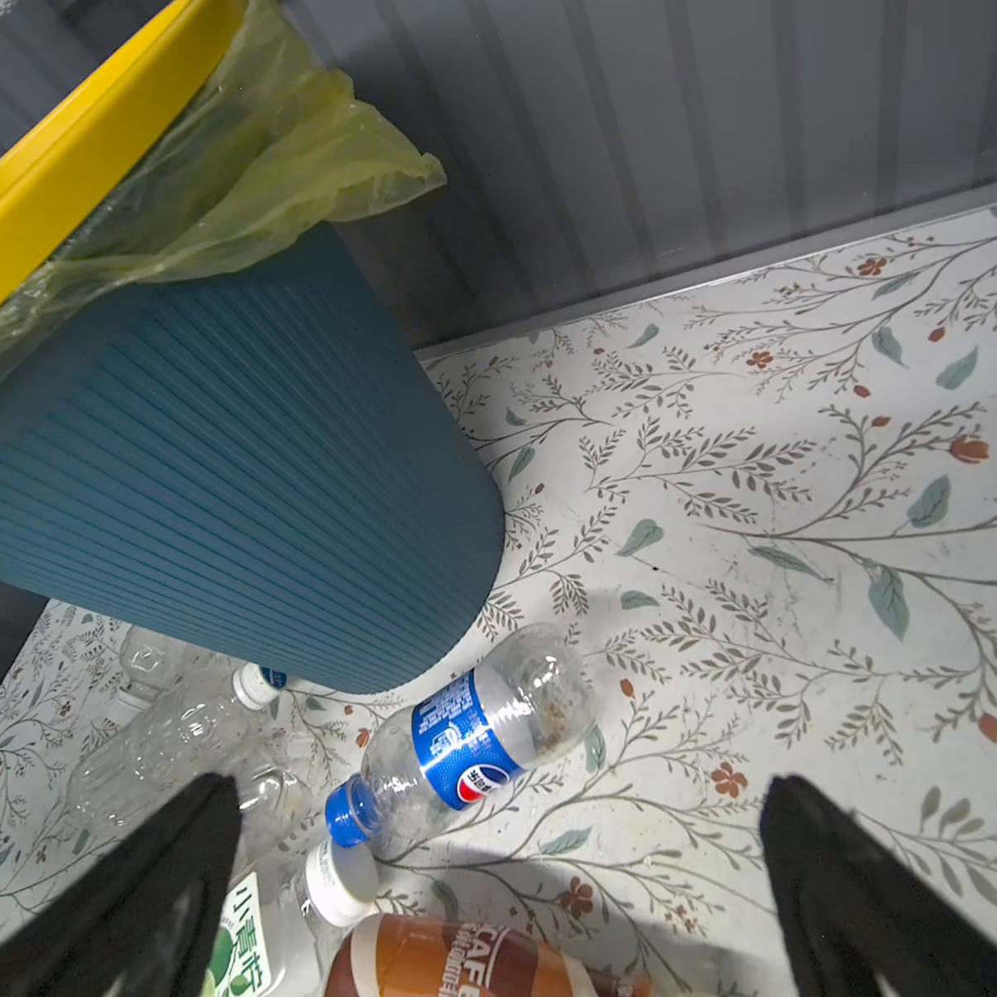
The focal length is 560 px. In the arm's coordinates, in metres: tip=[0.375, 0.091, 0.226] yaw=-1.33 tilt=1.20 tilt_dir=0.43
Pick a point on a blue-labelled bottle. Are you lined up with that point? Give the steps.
Blue-labelled bottle: at (474, 742)
Going straight down, the gripper lands at: (710, 906)
Gap right in the picture ≈ -0.088 m
Gap up in the picture ≈ 0.062 m
Picture right, in the arm's axes = (cos(yaw), sin(yaw)) = (cos(-1.33), sin(-1.33)) = (0.238, -0.971)
Picture up, in the arm's axes = (-sin(yaw), cos(yaw)) = (0.971, 0.238)
Move = gap right × picture right + gap up × picture up = -0.088 × (0.238, -0.971) + 0.062 × (0.971, 0.238) = (0.039, 0.100) m
New position = tip + move = (0.375, 0.091) + (0.039, 0.100) = (0.414, 0.191) m
Length of the move = √(0.039² + 0.100²) = 0.107 m
Lined up (within 0.02 m)? 0.107 ≥ 0.02, so no
